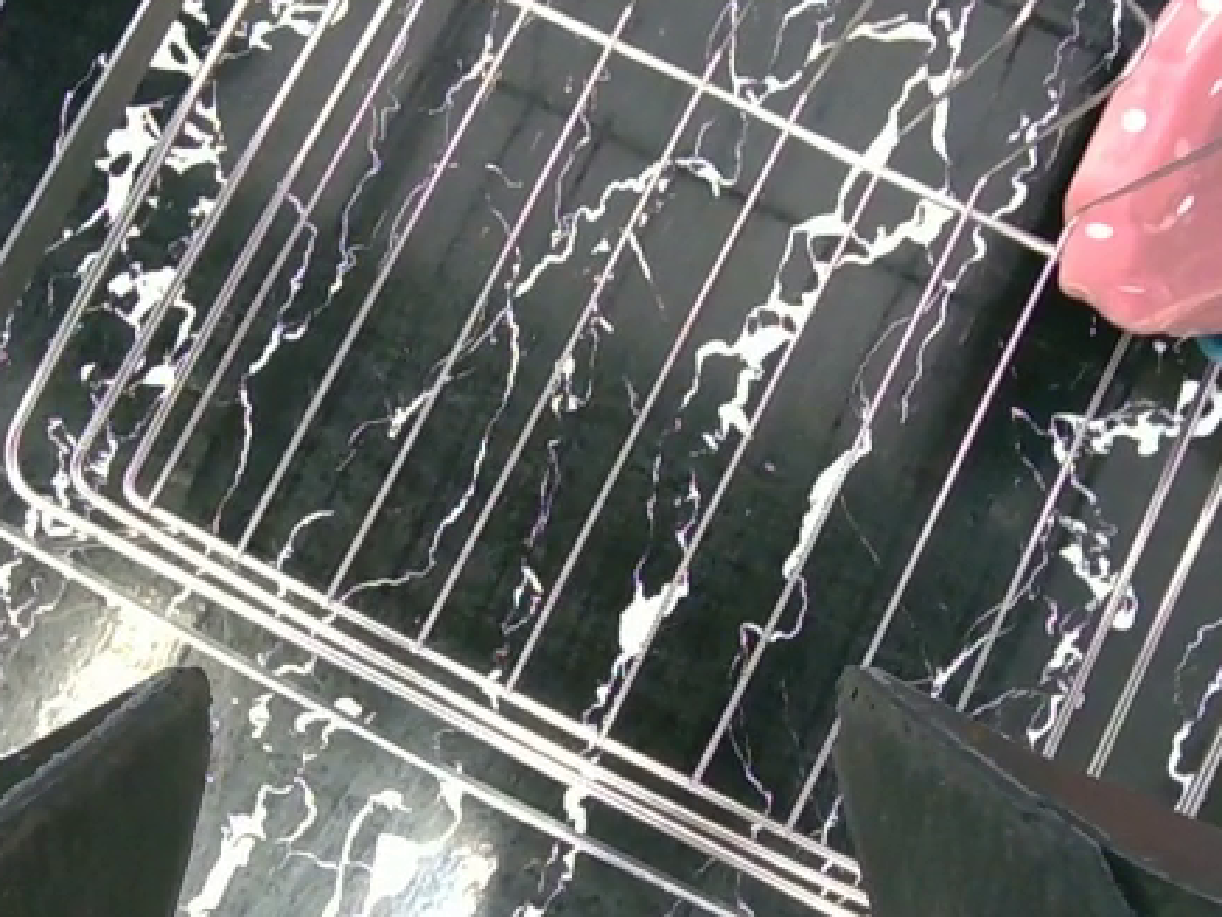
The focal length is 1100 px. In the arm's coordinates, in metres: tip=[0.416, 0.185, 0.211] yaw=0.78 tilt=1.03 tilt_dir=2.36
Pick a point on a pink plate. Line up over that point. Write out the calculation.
Pink plate: at (1220, 220)
Where the gripper would land: (533, 714)
Error right in the image: about 0.174 m
Error up in the image: about 0.120 m
Image right, in the arm's axes = (cos(yaw), sin(yaw)) = (cos(0.78), sin(0.78)) = (0.711, 0.703)
Image up, in the arm's axes = (-sin(yaw), cos(yaw)) = (-0.703, 0.711)
Move = error right * image right + error up * image up = 0.174 * (0.711, 0.703) + 0.120 * (-0.703, 0.711) = (0.039, 0.208) m
Target = tip + move = (0.416, 0.185) + (0.039, 0.208) = (0.455, 0.393) m
Length of the move = sqrt(0.039^2 + 0.208^2) = 0.212 m
Lined up to begin with (within 0.02 m)? 0.212 >= 0.02, so no
